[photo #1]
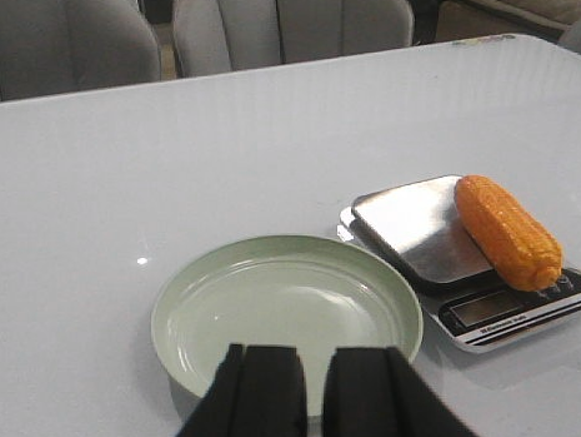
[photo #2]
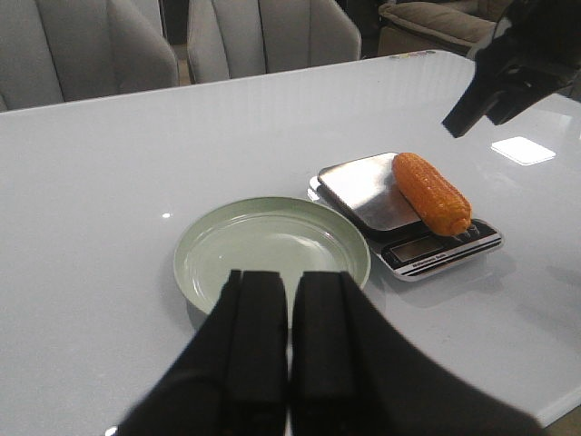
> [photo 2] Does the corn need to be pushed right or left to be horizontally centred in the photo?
left
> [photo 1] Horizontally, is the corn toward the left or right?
right
